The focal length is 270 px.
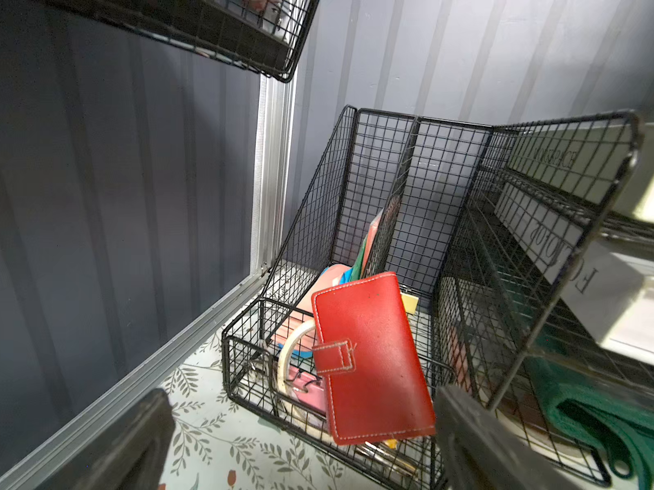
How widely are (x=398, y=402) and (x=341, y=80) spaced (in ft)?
1.315

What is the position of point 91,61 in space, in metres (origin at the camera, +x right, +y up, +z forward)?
(-0.183, 0.133, 0.195)

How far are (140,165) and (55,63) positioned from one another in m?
0.092

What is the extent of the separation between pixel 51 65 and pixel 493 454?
0.302m

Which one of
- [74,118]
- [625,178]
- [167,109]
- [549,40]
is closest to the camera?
[625,178]

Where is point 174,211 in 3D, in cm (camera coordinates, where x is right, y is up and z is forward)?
(-18.1, 3.7, 30.9)

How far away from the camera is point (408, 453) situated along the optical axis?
0.238 m

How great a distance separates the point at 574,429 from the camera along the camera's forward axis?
0.610ft

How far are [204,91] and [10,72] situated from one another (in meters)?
0.179

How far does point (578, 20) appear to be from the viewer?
1.077ft

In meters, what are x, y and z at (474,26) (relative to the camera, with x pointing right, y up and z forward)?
(0.176, 0.248, 0.351)

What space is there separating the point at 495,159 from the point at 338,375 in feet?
1.139

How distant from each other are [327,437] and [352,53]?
0.442 metres

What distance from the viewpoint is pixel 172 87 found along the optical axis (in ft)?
0.879

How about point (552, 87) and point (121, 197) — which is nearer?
point (121, 197)

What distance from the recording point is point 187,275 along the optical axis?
35.4cm

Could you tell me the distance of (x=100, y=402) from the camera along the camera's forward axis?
26.6 centimetres

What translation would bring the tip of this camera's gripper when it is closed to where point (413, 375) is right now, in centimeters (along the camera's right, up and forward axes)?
(6.6, -3.3, 9.8)

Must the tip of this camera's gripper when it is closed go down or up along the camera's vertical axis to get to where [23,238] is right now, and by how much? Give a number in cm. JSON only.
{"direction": "up", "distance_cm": 5.5}

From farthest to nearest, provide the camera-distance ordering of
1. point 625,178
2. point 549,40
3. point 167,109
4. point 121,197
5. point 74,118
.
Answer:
point 549,40 → point 167,109 → point 121,197 → point 74,118 → point 625,178

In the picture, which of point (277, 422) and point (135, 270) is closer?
point (277, 422)

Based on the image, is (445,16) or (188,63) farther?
(445,16)

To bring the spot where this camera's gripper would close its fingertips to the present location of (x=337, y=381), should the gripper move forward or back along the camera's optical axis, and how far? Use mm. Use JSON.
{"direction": "forward", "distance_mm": 112}

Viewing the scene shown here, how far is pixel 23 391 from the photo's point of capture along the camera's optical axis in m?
0.198

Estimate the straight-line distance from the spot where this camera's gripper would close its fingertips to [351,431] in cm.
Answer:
12.2

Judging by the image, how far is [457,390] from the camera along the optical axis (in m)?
0.095

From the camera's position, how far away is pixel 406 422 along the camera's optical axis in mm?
185
